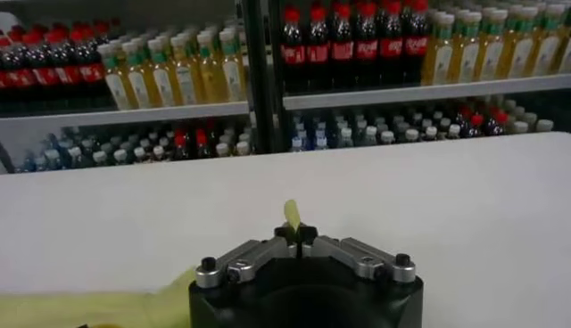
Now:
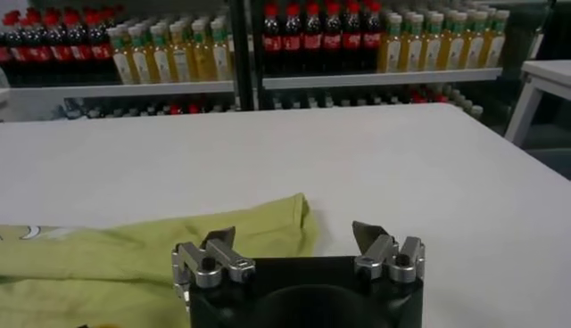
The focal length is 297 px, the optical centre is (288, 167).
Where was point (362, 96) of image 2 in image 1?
[399, 112]
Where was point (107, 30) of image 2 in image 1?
[98, 48]
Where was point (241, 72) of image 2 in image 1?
[257, 90]
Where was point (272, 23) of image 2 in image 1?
[294, 31]
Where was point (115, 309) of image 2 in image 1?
out of view
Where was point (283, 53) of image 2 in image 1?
[307, 65]
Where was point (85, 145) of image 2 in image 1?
[34, 221]
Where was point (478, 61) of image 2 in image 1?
[550, 65]
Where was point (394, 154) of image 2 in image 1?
[545, 239]
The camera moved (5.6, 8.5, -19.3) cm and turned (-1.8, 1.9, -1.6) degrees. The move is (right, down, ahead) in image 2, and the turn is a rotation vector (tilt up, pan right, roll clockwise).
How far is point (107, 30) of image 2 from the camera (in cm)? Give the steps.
Match in image 1: (98, 48)
Lens distortion: small
With the camera's turn undone = (98, 48) rotated by (1.8, -1.9, 1.6) degrees = (85, 29)
Disparity in x = 85 - 107 = -22 px
Pixels from centre = 85 - 288 = -203 px
Depth = (focal length * move right - pixels from centre * move ahead) / disparity = (297 * 5.6 - (-203) * (-19.3)) / (-22) = (1663.2 - 3917.9) / (-22) = -2254.7 / (-22) = 102.5 cm
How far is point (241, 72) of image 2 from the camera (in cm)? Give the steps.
Match in image 1: (257, 90)
Lens distortion: small
With the camera's turn undone = (257, 90) rotated by (1.8, -1.9, 1.6) degrees = (249, 79)
Disparity in x = 249 - 241 = 8 px, too small to triangulate
Depth ~ 99.0 cm
